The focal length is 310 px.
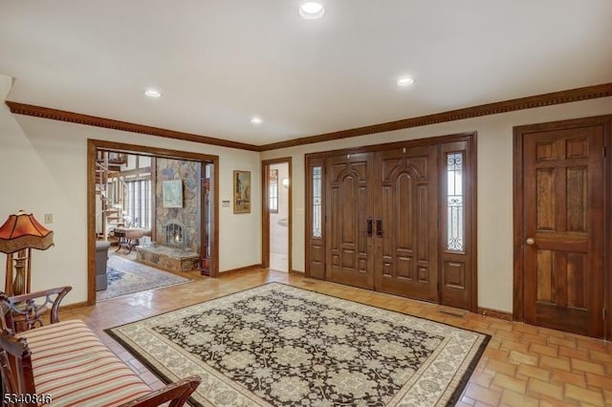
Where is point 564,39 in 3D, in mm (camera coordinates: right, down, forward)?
(1787, -1133, 2148)

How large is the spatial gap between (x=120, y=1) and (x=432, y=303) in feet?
14.4

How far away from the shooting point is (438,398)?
216 centimetres

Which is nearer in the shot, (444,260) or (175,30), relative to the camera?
(175,30)

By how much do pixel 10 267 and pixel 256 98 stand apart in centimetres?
266

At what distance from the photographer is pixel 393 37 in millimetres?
2129

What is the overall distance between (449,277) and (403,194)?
125 centimetres

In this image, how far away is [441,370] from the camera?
2.52 m

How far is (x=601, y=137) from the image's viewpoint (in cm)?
311

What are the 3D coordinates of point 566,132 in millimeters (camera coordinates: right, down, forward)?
(2735, -748, 3264)

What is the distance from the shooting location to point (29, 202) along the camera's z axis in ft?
12.0

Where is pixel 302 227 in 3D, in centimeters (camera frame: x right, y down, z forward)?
(-6, 45, 568)

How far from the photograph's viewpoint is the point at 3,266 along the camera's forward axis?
11.5ft

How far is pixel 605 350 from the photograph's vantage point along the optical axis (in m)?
2.90

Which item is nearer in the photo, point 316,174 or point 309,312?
point 309,312

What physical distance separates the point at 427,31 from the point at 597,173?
2.51 meters

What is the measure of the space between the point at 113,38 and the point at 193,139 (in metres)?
3.10

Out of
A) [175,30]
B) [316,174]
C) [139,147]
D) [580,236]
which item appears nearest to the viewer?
[175,30]

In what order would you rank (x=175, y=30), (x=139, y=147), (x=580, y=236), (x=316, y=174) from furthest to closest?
(x=316, y=174), (x=139, y=147), (x=580, y=236), (x=175, y=30)

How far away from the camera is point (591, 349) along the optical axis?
2918mm

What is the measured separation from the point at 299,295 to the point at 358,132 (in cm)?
261

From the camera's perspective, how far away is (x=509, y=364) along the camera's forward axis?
8.61 feet

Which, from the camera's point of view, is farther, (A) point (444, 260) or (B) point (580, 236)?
(A) point (444, 260)
